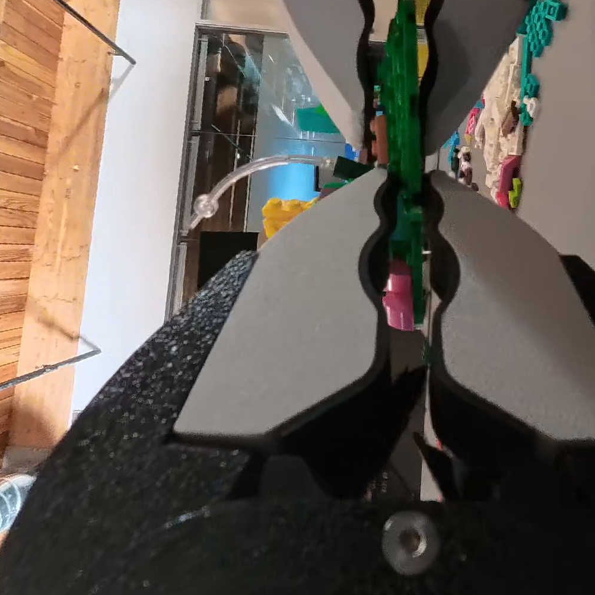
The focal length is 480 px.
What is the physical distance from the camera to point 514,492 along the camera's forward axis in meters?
0.058

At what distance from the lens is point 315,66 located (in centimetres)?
12.9

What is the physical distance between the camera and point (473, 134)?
0.386 metres

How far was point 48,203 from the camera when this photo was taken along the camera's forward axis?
14.111 ft

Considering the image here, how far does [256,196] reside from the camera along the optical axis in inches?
170.63

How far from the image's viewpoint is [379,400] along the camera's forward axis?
7.8 centimetres

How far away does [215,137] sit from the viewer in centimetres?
428.4

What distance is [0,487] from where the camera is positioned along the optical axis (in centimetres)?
329.0
